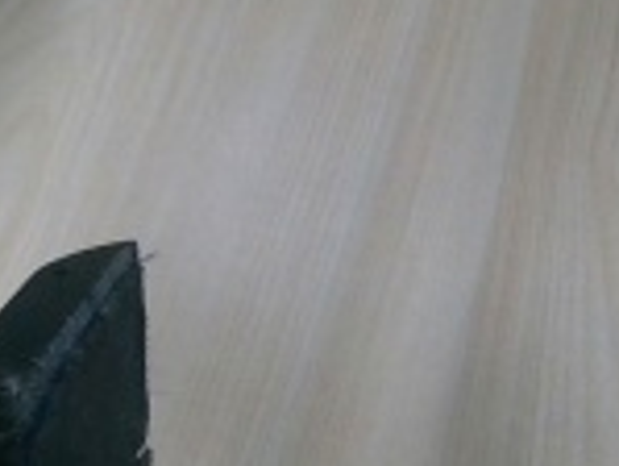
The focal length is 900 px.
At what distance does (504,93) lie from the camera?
0.235 m

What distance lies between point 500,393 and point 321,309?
44 millimetres

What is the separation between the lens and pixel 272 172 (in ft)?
0.754

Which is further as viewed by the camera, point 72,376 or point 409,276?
point 409,276

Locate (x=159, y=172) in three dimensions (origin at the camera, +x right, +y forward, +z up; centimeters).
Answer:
(-3.8, 23.4, 1.5)

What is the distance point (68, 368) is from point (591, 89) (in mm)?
185

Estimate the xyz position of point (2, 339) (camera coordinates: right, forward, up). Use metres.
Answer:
(-0.028, 0.082, -0.010)

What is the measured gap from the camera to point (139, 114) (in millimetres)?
246

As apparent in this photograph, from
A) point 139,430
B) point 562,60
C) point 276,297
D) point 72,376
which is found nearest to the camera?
point 72,376

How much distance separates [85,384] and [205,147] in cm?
15.7

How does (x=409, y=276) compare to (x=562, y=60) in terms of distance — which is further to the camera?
(x=562, y=60)

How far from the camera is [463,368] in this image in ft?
0.639

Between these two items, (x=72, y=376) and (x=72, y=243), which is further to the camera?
(x=72, y=243)

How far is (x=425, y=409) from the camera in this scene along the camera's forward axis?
0.191m

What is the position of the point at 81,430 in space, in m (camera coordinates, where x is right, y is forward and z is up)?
(-0.021, 0.082, -0.018)

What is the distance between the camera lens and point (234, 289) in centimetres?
21.2

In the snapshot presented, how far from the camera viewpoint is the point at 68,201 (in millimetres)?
233

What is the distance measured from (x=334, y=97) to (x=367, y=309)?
2.54 inches

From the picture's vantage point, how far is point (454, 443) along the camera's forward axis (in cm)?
18.6

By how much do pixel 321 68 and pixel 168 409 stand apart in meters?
0.103

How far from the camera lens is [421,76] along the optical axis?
9.49 inches

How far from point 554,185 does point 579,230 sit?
14 millimetres

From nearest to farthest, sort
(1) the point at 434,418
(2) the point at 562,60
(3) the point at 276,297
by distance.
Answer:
(1) the point at 434,418
(3) the point at 276,297
(2) the point at 562,60
